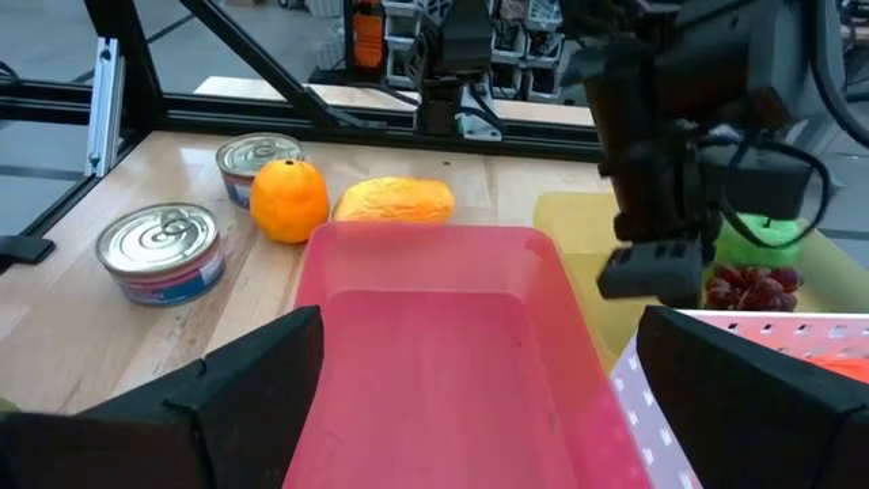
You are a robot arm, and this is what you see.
[request] How far from the tips of my gripper is the pink tray near (448, 338)?
A) 0.253 m B) 0.170 m
[reply] A
